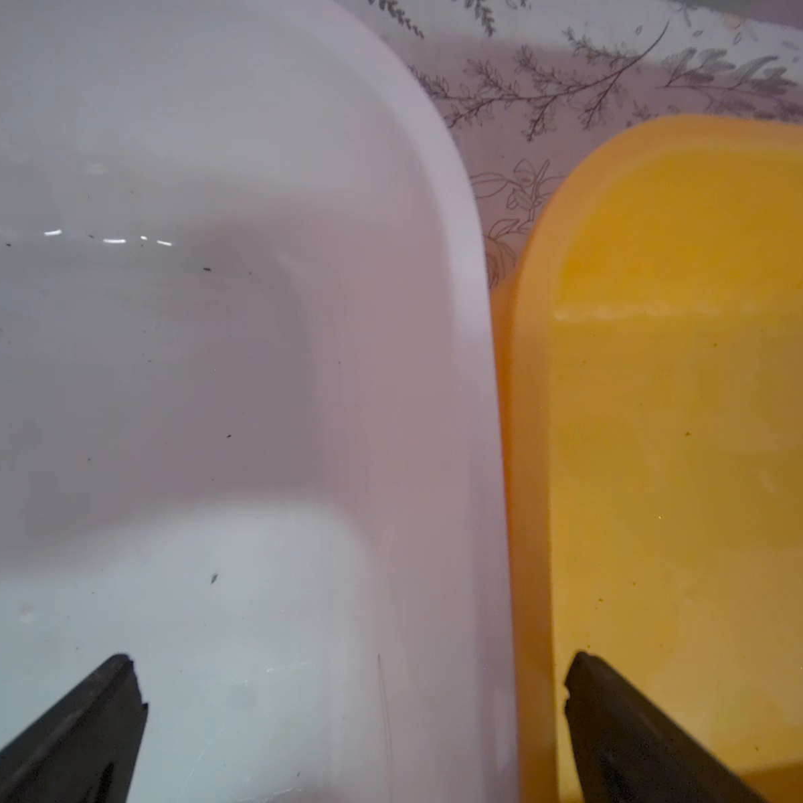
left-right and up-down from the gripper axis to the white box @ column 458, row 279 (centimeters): right 1.8, up 7.1
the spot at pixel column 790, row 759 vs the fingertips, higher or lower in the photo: lower
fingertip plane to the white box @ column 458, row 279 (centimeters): 2.3
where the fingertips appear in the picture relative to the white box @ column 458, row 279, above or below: below
